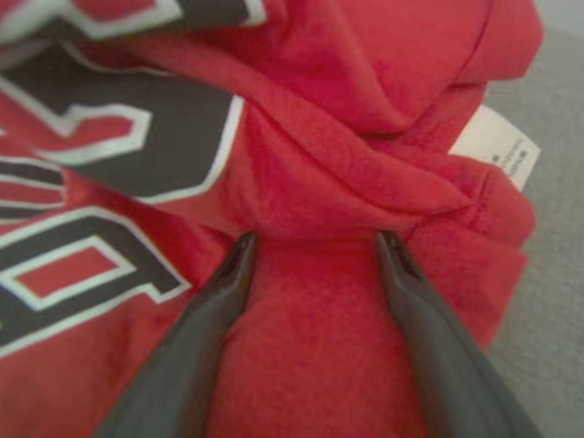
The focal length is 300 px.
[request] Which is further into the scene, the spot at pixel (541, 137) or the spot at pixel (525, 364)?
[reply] spot at pixel (541, 137)
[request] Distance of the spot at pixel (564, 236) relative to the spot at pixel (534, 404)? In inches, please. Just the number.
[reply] 2.0
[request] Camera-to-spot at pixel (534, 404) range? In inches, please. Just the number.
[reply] 2.7
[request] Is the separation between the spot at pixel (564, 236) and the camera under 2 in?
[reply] no
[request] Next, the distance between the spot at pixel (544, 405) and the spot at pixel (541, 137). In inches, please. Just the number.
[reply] 3.5
